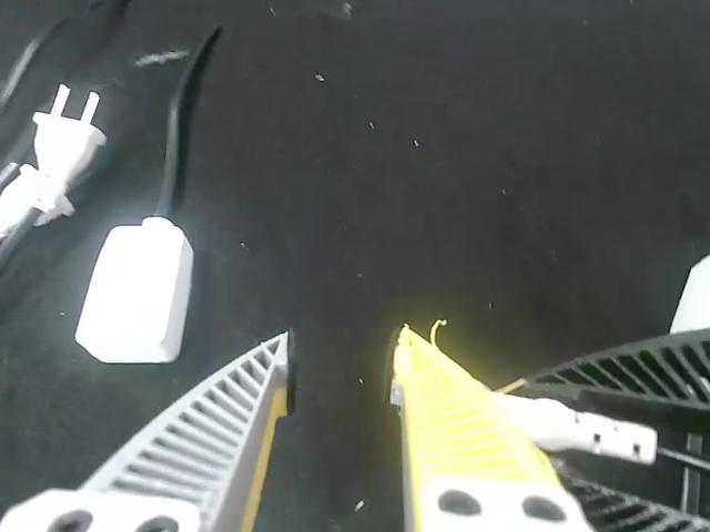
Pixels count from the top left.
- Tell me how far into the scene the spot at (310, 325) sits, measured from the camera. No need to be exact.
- 19 cm or so.
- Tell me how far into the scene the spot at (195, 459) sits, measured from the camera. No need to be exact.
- 8 cm or so.
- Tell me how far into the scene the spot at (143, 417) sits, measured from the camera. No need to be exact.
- 18 cm or so.
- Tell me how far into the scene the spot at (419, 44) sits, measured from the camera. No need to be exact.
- 26 cm or so.
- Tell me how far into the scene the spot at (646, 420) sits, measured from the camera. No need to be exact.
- 11 cm or so.
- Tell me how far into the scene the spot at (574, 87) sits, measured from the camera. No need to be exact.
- 25 cm or so.
